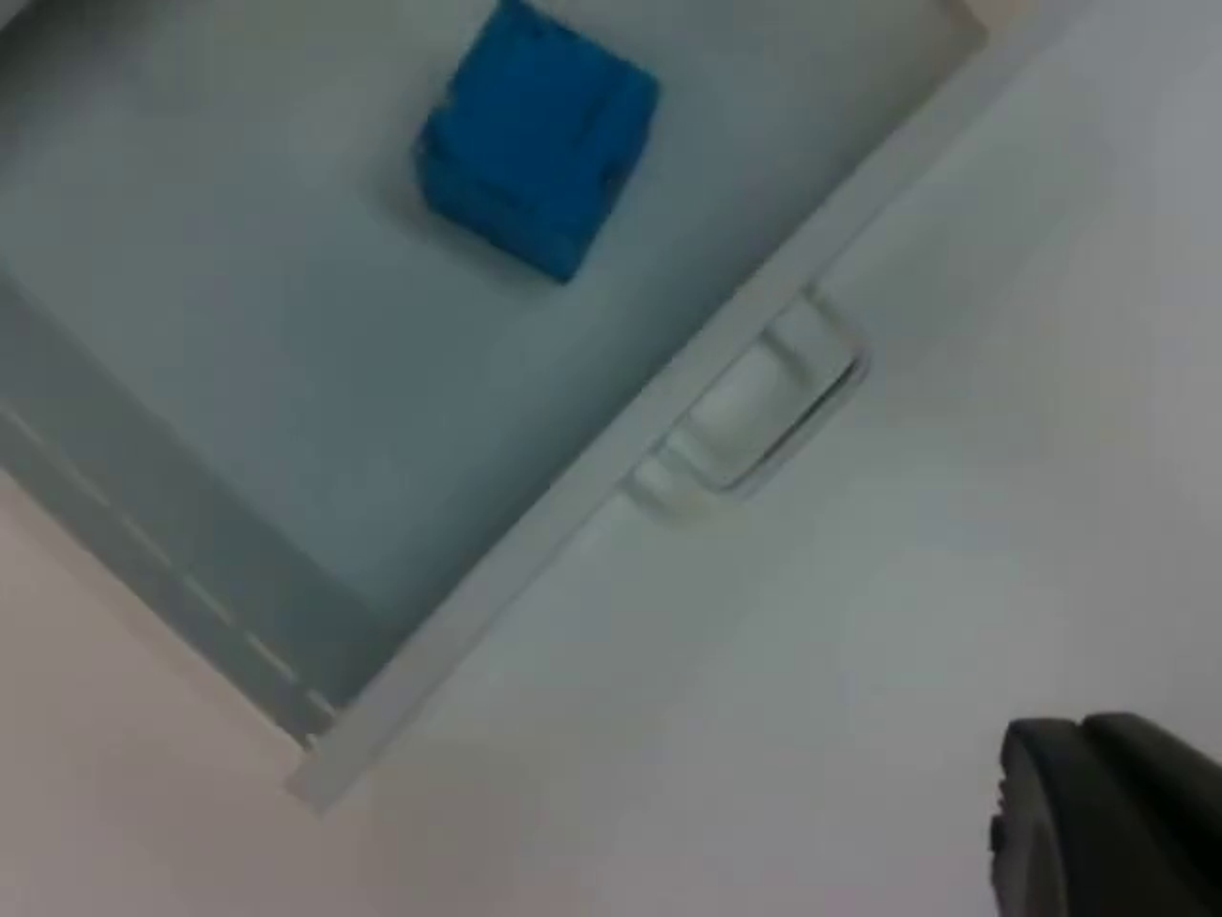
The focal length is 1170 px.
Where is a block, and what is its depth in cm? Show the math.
Position in the image: (537, 134)
Endpoints: (478, 235), (591, 40)
Size in pixels = sqrt((591 - 478)^2 + (235 - 40)^2) = 225 px
Physical size ≈ 6.4 cm
Depth = focal length * physical size / size in pixels = 1170 * 6.4 / 225 = 33.3 cm
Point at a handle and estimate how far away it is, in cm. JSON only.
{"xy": [755, 409], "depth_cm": 35.9}
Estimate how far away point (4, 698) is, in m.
0.347
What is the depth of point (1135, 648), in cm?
34.7
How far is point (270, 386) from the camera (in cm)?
35.7
